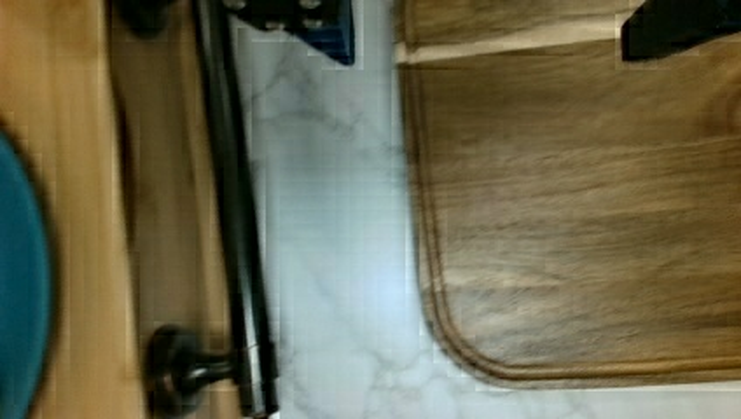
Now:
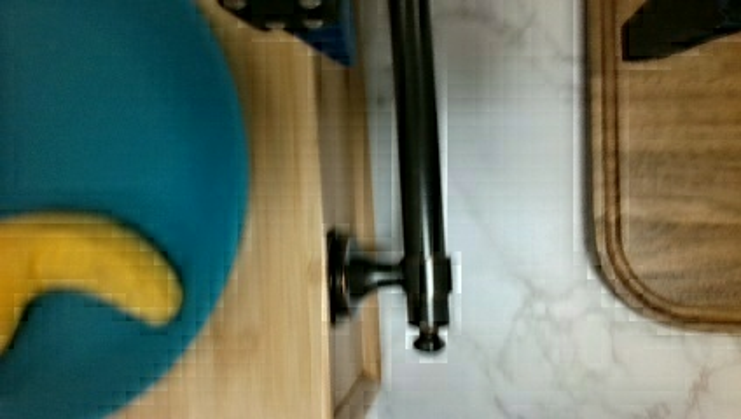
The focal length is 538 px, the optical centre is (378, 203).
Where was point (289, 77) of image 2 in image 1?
[96, 199]
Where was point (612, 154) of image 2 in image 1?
[432, 231]
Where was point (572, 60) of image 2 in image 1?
[395, 150]
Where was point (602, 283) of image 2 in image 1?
[441, 352]
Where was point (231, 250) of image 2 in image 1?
[34, 366]
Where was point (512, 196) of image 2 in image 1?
[356, 275]
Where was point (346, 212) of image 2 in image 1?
[190, 308]
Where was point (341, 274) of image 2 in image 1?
[166, 372]
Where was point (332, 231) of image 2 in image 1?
[161, 328]
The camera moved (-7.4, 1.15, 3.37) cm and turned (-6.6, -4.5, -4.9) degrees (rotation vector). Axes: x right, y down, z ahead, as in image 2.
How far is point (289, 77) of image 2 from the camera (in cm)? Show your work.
In image 1: (96, 199)
Lens distortion: small
Corrected for the turn = (96, 199) rotated by (6.6, 4.5, 4.9) degrees = (149, 116)
Shift in x = 149 - 289 = -140 px
Pixels from centre = 149 - 378 = -229 px
Depth = (focal length * move right - pixels from centre * move ahead) / shift = (538 * (-7.4) - (-229) * 3.37) / (-140) = (-3981.2 - (-771.73)) / (-140) = -3209.47 / (-140) = 22.9 cm
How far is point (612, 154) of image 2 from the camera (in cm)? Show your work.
In image 1: (432, 231)
Lens distortion: small
Corrected for the turn = (432, 231) rotated by (6.6, 4.5, 4.9) degrees = (475, 175)
Shift in x = 475 - 612 = -137 px
Pixels from centre = 475 - 378 = 97 px
Depth = (focal length * move right - pixels from centre * move ahead) / shift = (538 * (-7.4) - 97 * 3.37) / (-137) = (-3981.2 - 326.89) / (-137) = -4308.09 / (-137) = 31.4 cm
